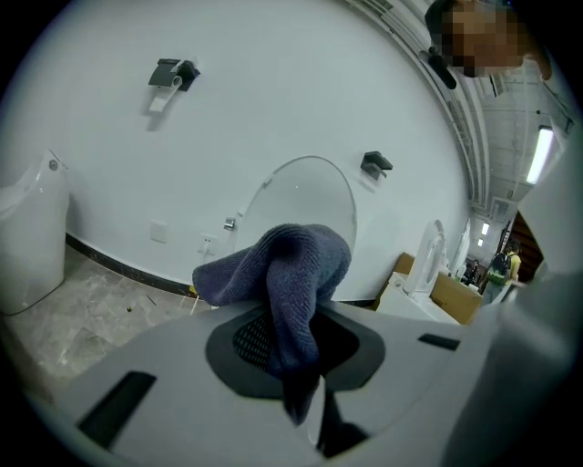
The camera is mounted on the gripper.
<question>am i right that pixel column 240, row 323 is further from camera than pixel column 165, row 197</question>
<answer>No.</answer>
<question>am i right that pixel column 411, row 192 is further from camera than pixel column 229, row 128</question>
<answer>Yes.</answer>
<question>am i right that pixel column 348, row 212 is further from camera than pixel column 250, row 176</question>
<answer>No.</answer>
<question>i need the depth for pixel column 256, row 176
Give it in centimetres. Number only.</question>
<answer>55.9</answer>
